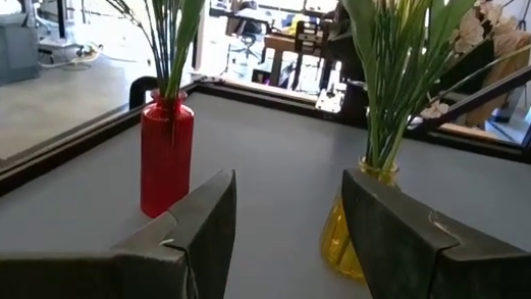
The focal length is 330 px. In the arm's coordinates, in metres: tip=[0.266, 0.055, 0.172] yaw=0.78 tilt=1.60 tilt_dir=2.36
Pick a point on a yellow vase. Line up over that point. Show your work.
Yellow vase: at (338, 252)
Going straight down, the gripper lands: below the picture
Offset right in the picture ≈ 0.089 m
Offset up in the picture ≈ 0.165 m
Picture right, in the arm's axes = (cos(yaw), sin(yaw)) = (cos(0.78), sin(0.78)) = (0.711, 0.703)
Picture up, in the arm's axes = (-sin(yaw), cos(yaw)) = (-0.703, 0.711)
Move = offset right × picture right + offset up × picture up = 0.089 × (0.711, 0.703) + 0.165 × (-0.703, 0.711) = (-0.053, 0.180) m
New position = tip + move = (0.266, 0.055) + (-0.053, 0.180) = (0.213, 0.235) m
Distance to move = √((-0.053)² + 0.180²) = 0.188 m
Lined up already (within 0.02 m)? 0.188 ≥ 0.02, so no
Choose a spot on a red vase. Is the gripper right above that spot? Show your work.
Red vase: at (168, 117)
Going straight down, the gripper lands: below the picture
Offset right in the picture ≈ -0.094 m
Offset up in the picture ≈ 0.215 m
Picture right, in the arm's axes = (cos(yaw), sin(yaw)) = (cos(0.78), sin(0.78)) = (0.711, 0.703)
Picture up, in the arm's axes = (-sin(yaw), cos(yaw)) = (-0.703, 0.711)
Move = offset right × picture right + offset up × picture up = -0.094 × (0.711, 0.703) + 0.215 × (-0.703, 0.711) = (-0.218, 0.087) m
New position = tip + move = (0.266, 0.055) + (-0.218, 0.087) = (0.048, 0.142) m
Distance to move = √((-0.218)² + 0.087²) = 0.235 m
Lined up (within 0.02 m)? 0.235 ≥ 0.02, so no
